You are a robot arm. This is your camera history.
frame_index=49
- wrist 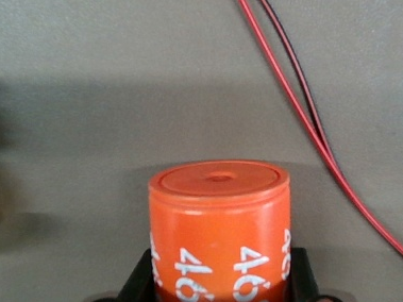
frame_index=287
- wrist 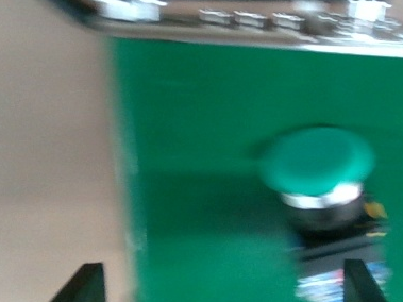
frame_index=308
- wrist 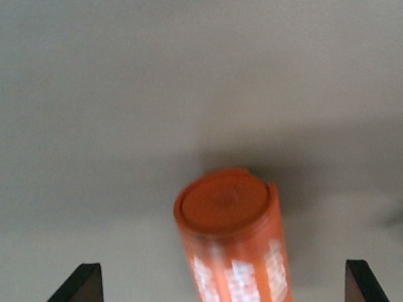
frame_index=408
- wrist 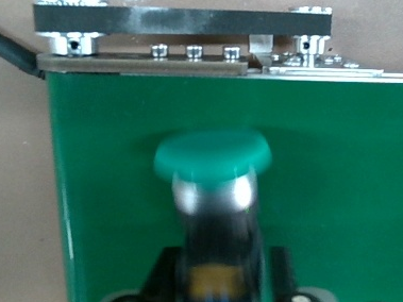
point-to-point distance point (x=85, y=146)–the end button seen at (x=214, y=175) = 6 centimetres
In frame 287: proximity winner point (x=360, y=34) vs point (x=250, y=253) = Point (x=360, y=34)
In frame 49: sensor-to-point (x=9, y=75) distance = 16 centimetres
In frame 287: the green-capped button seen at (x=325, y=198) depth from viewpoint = 18 centimetres
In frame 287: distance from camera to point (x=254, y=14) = 16 centimetres
